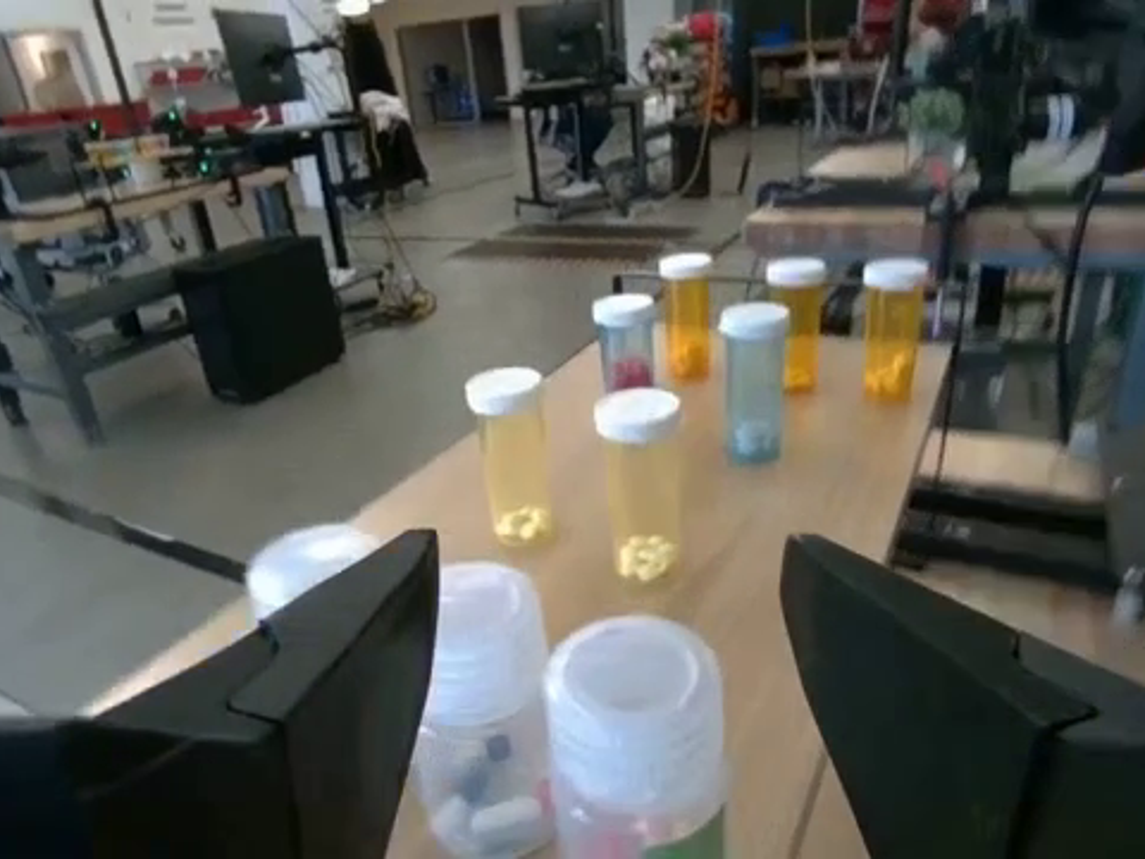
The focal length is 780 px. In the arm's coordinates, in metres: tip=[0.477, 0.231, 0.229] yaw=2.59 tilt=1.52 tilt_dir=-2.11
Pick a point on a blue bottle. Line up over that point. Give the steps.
Blue bottle: at (754, 323)
Where the gripper would land: below the picture
Offset right in the picture ~ 0.063 m
Offset up in the picture ~ 0.199 m
Picture right, in the arm's axes = (cos(yaw), sin(yaw)) = (cos(2.59), sin(2.59)) = (-0.852, 0.524)
Picture up, in the arm's axes = (-sin(yaw), cos(yaw)) = (-0.524, -0.852)
Move = offset right * picture right + offset up * picture up = 0.063 * (-0.852, 0.524) + 0.199 * (-0.524, -0.852) = (-0.158, -0.137) m
Target = tip + move = (0.477, 0.231) + (-0.158, -0.137) = (0.319, 0.094) m
Length of the move = sqrt((-0.158)**2 + (-0.137)**2) = 0.209 m
Already lined up (within 0.02 m)? 0.209 >= 0.02, so no
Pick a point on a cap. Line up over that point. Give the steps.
Cap: at (633, 413)
Where the gripper would land: below the picture
Offset right in the picture ~ 0.010 m
Offset up in the picture ~ 0.123 m
Picture right, in the arm's axes = (cos(yaw), sin(yaw)) = (cos(2.59), sin(2.59)) = (-0.852, 0.524)
Picture up, in the arm's axes = (-sin(yaw), cos(yaw)) = (-0.524, -0.852)
Move = offset right * picture right + offset up * picture up = 0.010 * (-0.852, 0.524) + 0.123 * (-0.524, -0.852) = (-0.073, -0.100) m
Target = tip + move = (0.477, 0.231) + (-0.073, -0.100) = (0.404, 0.131) m
Length of the move = sqrt((-0.073)**2 + (-0.100)**2) = 0.124 m
Already lined up (within 0.02 m)? 0.124 >= 0.02, so no
